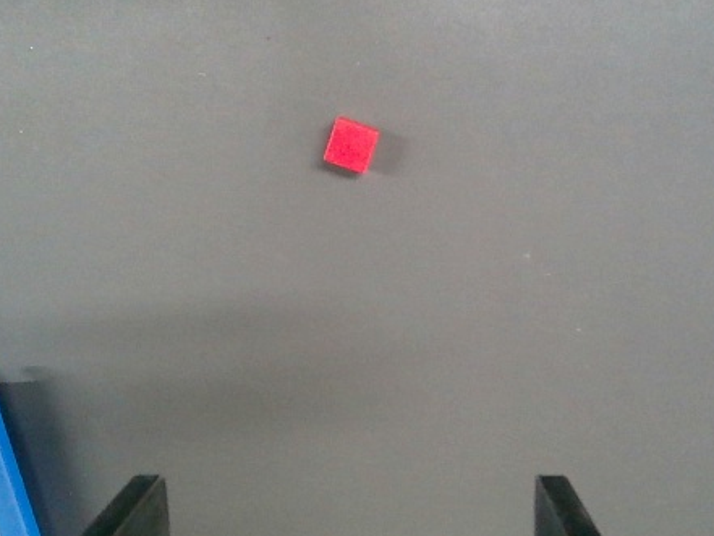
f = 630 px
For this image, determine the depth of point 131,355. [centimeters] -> 59.0 centimeters
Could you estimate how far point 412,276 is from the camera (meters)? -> 0.562 meters
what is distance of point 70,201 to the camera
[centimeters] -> 55.8 centimeters
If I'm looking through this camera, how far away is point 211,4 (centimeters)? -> 51.4 centimeters
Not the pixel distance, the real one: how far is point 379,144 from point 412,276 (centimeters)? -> 11.9 centimeters
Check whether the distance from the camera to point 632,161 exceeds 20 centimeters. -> Yes
